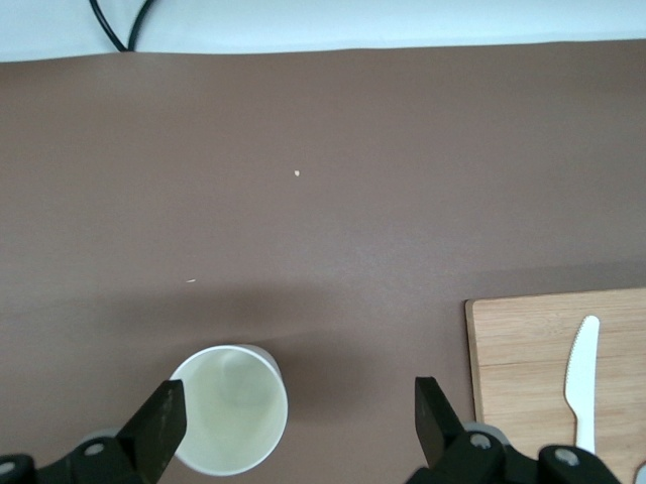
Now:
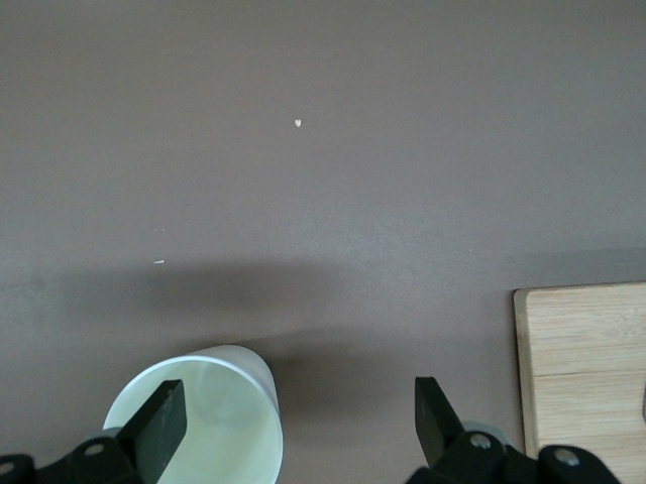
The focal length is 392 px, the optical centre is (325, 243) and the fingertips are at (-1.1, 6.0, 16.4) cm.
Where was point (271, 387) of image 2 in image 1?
[280, 372]
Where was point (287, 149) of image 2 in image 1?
[288, 193]
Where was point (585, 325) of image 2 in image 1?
[518, 326]
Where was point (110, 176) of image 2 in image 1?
[153, 215]
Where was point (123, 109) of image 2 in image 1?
[162, 164]
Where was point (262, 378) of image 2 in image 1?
[274, 363]
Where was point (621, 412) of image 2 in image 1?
[547, 393]
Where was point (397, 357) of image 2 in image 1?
[375, 353]
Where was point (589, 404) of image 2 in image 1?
[522, 387]
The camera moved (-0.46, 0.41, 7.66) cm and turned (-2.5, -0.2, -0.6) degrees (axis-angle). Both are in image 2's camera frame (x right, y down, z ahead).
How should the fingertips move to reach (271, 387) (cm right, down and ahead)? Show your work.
In image 1: (280, 372)
Lens distortion: small
Corrected for the turn = (280, 372) rotated by (2.5, 0.2, 0.6) degrees = (281, 353)
Disparity in y = 353 - 387 = -34 px
Pixels from centre = 353 - 243 = 110 px
Depth = (focal length · move down - pixels from centre · move ahead) / disparity = (392 · 0.41 - 110 · 7.66) / (-34) = (160.72 - 842.6) / (-34) = -681.88 / (-34) = 20.1 cm
Right of the camera = (x - centre x) · depth / focal length = (271 - 325) · 20.1 / 392 = -2.8 cm
Down from the camera = (y - centre y) · depth / focal length = (387 - 243) · 20.1 / 392 = 7.4 cm
Offset = (right, down, depth) - fingertips = (-2.8, 7.4, 20.1) - (-1.1, 6.0, 16.4) = (-1.7, 1.4, 3.7) cm
Is that point where the fingertips would close? no
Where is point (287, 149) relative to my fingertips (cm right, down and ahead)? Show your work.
In image 1: (288, 193)
Lens distortion: small
Corrected for the turn = (288, 193) rotated by (2.5, 0.2, 0.6) degrees = (290, 175)
Disparity in y = 175 - 149 = 26 px
Pixels from centre = 175 - 243 = -68 px
Depth = (focal length · move down - pixels from centre · move ahead) / disparity = (392 · 0.41 - (-68) · 7.66) / 26 = (160.72 - (-520.88)) / 26 = 681.6 / 26 = 26.2 cm
Right of the camera = (x - centre x) · depth / focal length = (287 - 325) · 26.2 / 392 = -2.5 cm
Down from the camera = (y - centre y) · depth / focal length = (149 - 243) · 26.2 / 392 = -6.3 cm
Offset = (right, down, depth) - fingertips = (-2.5, -6.3, 26.2) - (-1.1, 6.0, 16.4) = (-1.4, -12.3, 9.8) cm
Is that point where the fingertips would close? no
